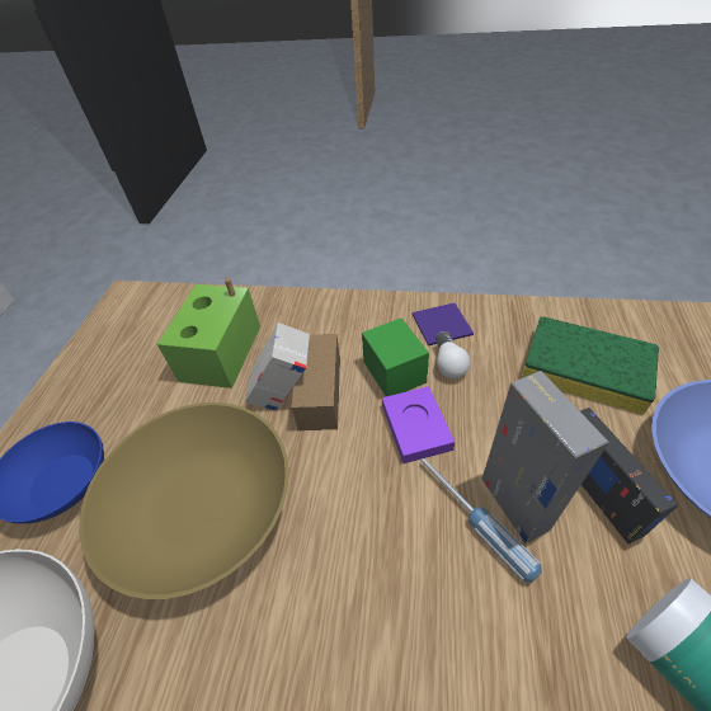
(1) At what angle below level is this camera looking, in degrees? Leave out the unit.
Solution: 48
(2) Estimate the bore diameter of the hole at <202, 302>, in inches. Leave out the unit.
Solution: 0.8
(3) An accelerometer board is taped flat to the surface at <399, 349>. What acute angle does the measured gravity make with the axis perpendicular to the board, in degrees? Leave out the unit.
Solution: 0
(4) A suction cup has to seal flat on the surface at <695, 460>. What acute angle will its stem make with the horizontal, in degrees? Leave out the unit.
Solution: 90
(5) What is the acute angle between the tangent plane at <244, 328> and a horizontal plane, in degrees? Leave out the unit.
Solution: 90
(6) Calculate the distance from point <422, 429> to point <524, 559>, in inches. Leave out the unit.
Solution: 5.1
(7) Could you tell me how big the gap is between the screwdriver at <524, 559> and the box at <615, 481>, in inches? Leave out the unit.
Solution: 2.8
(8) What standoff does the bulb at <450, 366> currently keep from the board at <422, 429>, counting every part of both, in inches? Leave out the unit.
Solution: 0.9
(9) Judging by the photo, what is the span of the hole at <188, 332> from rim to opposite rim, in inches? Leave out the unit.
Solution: 0.7
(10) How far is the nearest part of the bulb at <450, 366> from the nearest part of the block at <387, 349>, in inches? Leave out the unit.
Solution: 0.5
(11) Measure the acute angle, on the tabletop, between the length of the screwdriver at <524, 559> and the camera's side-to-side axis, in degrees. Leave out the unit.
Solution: 53
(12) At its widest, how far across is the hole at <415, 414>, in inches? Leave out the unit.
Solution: 0.9
